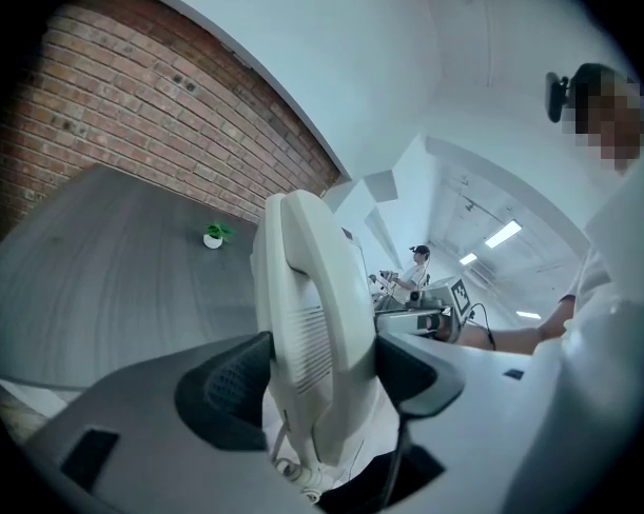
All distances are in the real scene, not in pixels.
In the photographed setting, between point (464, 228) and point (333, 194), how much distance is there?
12.102 ft

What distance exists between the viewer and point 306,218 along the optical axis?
0.09 meters

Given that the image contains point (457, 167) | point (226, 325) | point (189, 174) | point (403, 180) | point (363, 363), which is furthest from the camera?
point (457, 167)

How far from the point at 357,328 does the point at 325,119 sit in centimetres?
95.8

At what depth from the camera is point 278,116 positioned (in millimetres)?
642

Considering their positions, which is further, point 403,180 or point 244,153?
point 403,180

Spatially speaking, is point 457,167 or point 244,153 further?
point 457,167

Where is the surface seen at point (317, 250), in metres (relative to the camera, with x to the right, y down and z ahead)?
(-0.002, -0.003, 0.079)

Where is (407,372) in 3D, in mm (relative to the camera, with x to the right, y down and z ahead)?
(38, 51, 56)

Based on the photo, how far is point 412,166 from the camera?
109.1 centimetres

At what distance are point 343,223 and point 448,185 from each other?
261.2 cm

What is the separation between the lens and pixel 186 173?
1.797ft

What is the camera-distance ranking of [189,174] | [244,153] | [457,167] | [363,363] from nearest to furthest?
1. [363,363]
2. [189,174]
3. [244,153]
4. [457,167]

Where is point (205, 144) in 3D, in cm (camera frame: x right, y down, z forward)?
(-52.9, -50.9, 53.0)

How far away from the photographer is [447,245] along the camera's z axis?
428.7 cm

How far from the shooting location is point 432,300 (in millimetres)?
237

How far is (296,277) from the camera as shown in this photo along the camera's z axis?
9.2cm

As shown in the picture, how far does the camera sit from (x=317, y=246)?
80mm

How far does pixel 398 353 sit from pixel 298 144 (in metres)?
1.05

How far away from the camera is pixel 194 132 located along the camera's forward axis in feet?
1.52

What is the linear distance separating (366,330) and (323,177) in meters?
1.18

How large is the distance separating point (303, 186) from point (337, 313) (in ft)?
3.60

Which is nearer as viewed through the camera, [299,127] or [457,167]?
[299,127]
